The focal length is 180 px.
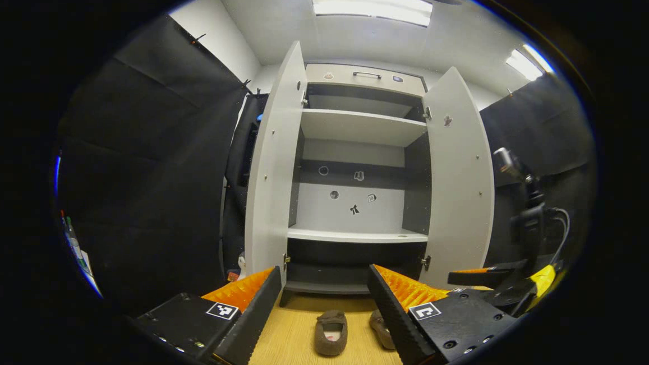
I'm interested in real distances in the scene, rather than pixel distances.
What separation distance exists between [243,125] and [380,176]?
1.009 m

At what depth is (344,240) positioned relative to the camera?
1.604 feet

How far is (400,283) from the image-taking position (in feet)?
0.327

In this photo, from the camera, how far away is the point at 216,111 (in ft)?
2.948

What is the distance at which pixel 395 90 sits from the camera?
581 millimetres

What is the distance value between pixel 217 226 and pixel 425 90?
1.367 m

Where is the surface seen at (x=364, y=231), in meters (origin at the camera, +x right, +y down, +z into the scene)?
(0.180, 0.250, 0.769)

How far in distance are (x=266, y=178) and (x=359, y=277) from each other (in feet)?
1.691

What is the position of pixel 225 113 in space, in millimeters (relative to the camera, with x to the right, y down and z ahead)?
(-657, -526, 980)

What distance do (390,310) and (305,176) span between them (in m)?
0.743

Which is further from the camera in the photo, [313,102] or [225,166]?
[225,166]

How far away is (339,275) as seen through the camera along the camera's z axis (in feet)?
1.890

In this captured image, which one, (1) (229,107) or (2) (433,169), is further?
(1) (229,107)

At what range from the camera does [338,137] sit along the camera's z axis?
785mm

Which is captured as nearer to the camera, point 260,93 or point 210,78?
point 210,78

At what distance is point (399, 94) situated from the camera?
0.592 metres

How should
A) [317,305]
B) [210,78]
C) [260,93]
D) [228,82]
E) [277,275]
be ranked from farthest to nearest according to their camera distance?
[260,93]
[228,82]
[210,78]
[317,305]
[277,275]

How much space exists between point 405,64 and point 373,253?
2662 millimetres

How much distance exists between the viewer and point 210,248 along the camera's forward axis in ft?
2.788

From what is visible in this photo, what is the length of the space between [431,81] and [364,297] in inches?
109.83

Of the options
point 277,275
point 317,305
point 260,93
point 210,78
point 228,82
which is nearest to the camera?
point 277,275

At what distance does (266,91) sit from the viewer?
1.294 m

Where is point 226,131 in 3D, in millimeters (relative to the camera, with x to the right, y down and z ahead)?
(-648, -391, 1026)
